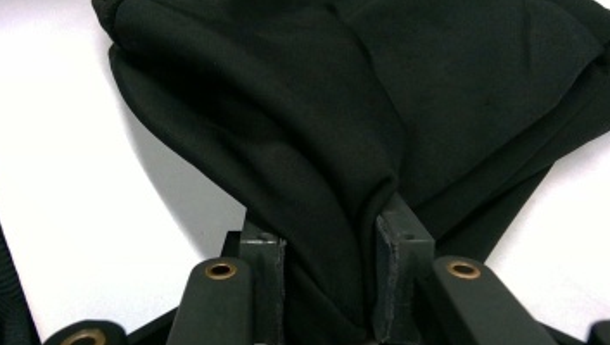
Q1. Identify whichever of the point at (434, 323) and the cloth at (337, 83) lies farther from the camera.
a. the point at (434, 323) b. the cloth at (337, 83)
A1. b

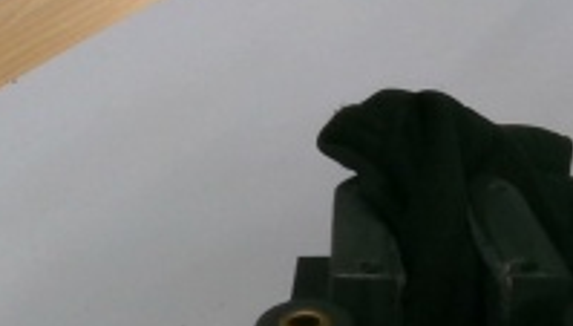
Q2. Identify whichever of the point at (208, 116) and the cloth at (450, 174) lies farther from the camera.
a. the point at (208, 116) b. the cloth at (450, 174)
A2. a

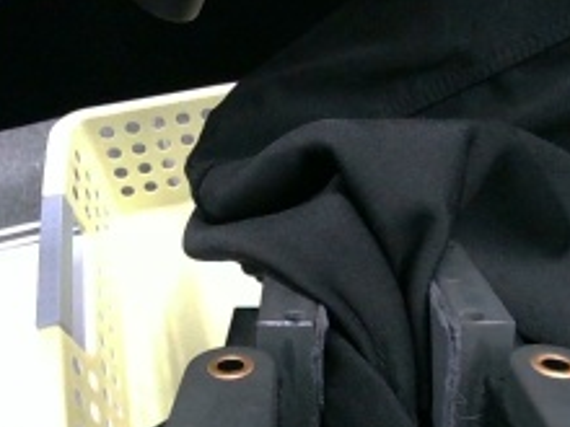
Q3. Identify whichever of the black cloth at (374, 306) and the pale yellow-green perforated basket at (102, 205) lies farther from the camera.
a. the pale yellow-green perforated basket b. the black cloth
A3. a

